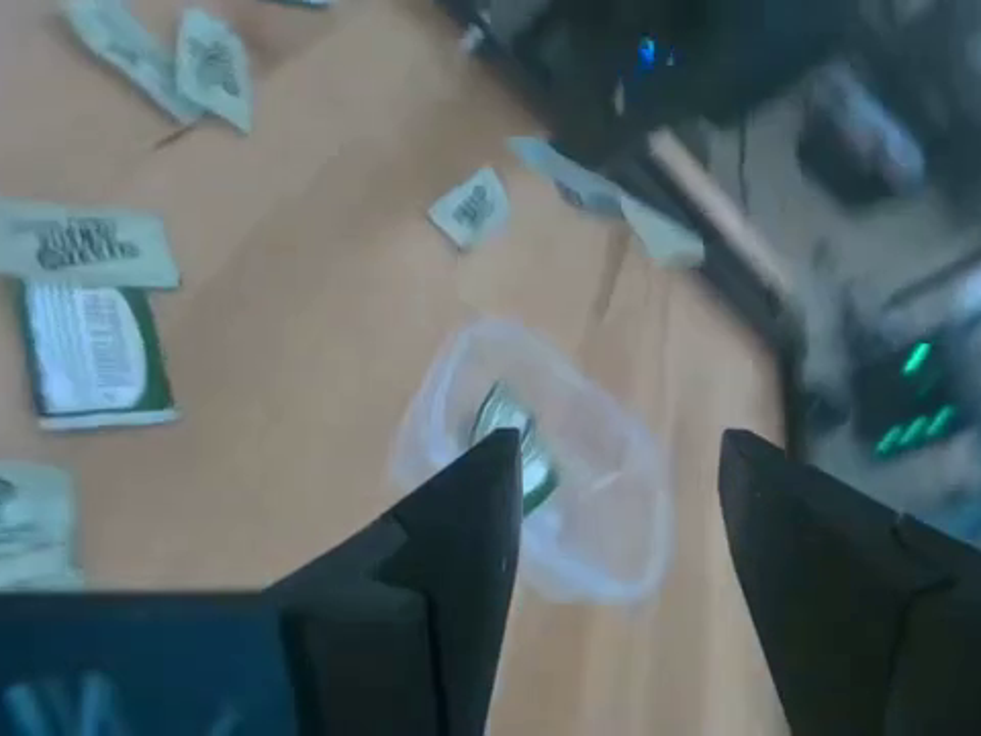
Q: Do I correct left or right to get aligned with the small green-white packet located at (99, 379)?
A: Left.
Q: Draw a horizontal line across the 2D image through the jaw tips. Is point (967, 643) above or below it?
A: Below.
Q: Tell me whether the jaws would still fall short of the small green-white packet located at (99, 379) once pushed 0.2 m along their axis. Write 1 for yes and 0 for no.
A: 0
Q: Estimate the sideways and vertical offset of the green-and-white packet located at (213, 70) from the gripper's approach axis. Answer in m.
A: Left 0.174 m; up 0.077 m.
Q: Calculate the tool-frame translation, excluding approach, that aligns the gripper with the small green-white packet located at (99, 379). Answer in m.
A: Left 0.166 m; down 0.027 m.
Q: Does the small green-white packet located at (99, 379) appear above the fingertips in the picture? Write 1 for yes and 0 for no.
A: 1.
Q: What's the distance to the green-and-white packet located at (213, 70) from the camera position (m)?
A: 0.314 m.
